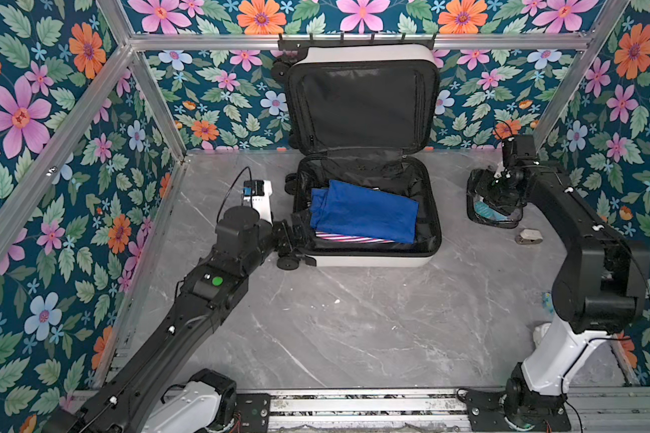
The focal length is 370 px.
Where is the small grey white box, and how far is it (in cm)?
(526, 237), 98.3 cm
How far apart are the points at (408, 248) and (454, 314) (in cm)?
19.9
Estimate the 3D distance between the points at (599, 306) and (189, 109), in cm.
109.7
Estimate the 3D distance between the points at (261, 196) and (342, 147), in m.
0.453
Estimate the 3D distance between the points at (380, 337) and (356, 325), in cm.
6.3
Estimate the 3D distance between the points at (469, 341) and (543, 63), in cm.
76.3
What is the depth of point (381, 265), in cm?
95.4
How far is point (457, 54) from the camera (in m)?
0.993
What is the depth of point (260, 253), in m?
0.644
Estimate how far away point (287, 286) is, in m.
0.930
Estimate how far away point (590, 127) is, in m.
0.982
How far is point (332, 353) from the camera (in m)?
0.829
